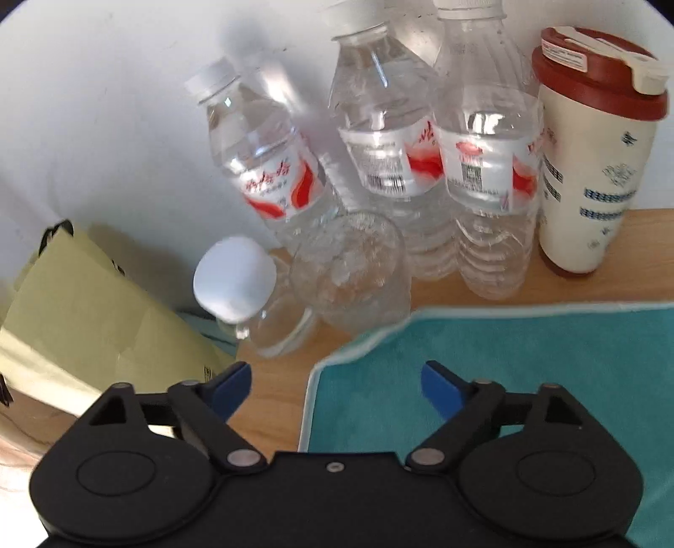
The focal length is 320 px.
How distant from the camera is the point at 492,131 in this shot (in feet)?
0.38

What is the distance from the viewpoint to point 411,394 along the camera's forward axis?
218mm

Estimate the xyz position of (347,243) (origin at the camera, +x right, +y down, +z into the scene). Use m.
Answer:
(0.008, -0.032, 0.218)

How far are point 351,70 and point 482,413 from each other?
165 mm

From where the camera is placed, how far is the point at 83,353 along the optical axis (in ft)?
0.60

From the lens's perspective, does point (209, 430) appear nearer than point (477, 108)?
Yes

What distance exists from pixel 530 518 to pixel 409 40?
21.1cm

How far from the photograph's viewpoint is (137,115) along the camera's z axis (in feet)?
0.66

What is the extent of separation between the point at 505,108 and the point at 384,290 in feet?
0.41

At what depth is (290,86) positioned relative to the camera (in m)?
0.18

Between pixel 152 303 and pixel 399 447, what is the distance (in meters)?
0.26

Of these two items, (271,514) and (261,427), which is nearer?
(271,514)

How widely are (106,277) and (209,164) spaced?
0.14m

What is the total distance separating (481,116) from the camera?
0.11 metres

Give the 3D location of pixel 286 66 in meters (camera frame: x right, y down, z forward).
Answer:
(-0.033, -0.147, 0.167)

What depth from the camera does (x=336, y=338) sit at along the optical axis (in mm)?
272

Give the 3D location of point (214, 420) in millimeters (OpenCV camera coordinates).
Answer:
(-32, 34, 72)

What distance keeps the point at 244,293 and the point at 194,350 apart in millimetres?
142

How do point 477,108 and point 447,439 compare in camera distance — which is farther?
point 477,108

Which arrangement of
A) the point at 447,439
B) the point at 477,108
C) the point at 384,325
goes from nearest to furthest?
the point at 447,439
the point at 477,108
the point at 384,325

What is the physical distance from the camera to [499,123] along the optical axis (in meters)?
0.11

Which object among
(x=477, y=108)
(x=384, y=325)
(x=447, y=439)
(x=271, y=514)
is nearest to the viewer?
(x=271, y=514)

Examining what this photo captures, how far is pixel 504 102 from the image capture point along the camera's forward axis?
105 mm
